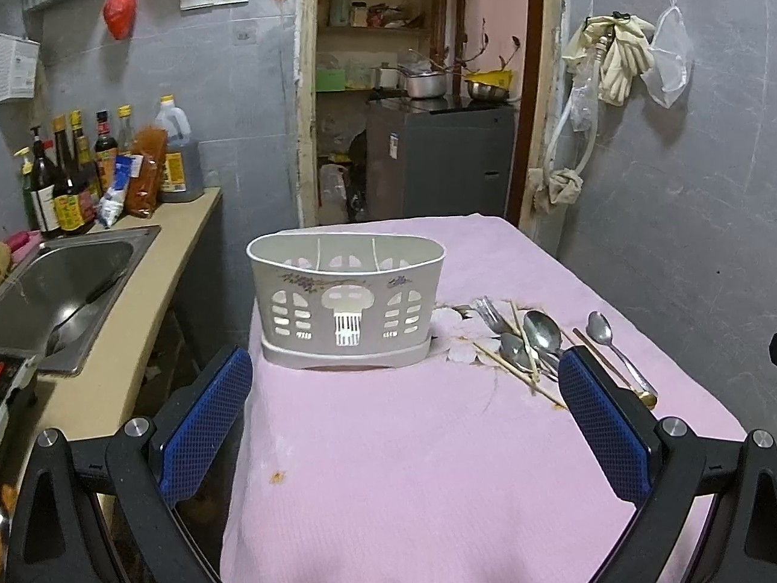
Measuring horizontal pixel position from the image's left edge, is the metal spoon located at x=600, y=332 nearer to that edge than the chopstick located at x=483, y=349? -> no
In an unmirrored copy of the camera image, which side of the chopstick located at x=483, y=349 would the metal spoon located at x=600, y=332 appear on: right or left? -> right
